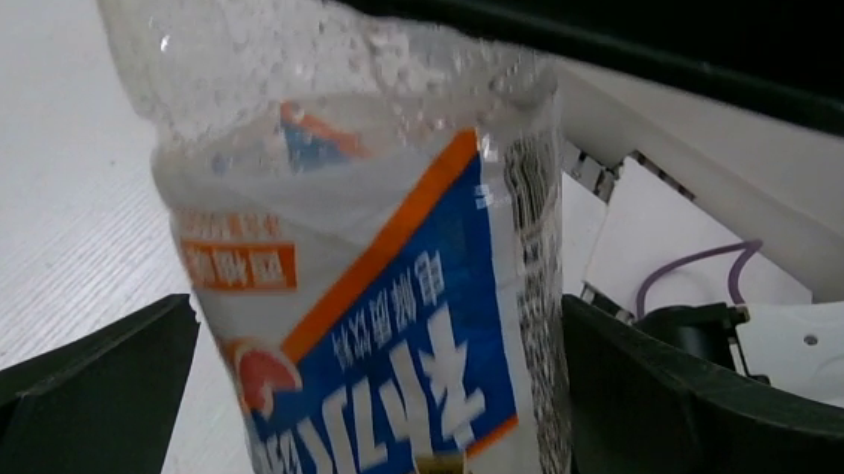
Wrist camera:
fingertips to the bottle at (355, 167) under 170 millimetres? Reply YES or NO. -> YES
